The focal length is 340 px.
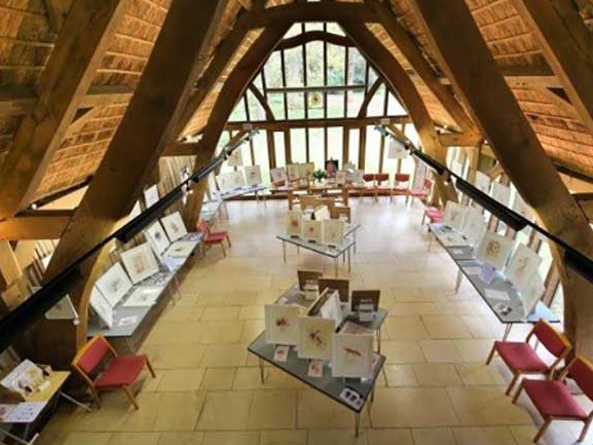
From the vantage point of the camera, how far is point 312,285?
4747mm

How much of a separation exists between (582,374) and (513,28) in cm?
408

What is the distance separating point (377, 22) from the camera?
604 cm

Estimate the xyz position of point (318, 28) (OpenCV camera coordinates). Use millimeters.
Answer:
(617, -5384, 9418)

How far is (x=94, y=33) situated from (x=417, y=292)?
573cm

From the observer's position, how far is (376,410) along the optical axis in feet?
13.0

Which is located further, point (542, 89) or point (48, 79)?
point (542, 89)

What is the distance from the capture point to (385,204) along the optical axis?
10.4 m

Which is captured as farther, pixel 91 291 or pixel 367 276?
pixel 367 276

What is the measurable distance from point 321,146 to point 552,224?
29.0 ft

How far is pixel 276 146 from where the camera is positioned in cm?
1138

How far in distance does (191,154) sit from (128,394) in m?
4.78

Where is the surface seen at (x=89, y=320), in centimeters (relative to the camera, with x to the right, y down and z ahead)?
(-280, 133, 478)

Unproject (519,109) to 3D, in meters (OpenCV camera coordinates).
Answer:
(1.88, -0.95, 2.80)

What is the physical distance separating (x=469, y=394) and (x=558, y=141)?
4.23 m

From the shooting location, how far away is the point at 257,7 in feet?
19.9

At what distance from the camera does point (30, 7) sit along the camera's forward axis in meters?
2.88

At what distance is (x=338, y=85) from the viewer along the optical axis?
10321 millimetres

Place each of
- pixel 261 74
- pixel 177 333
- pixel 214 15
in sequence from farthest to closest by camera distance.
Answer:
1. pixel 261 74
2. pixel 177 333
3. pixel 214 15

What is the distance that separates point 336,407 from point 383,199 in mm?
7667

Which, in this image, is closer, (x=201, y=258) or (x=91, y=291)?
(x=91, y=291)

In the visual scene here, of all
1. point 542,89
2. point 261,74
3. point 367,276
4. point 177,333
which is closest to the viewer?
point 542,89

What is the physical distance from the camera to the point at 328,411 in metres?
4.01
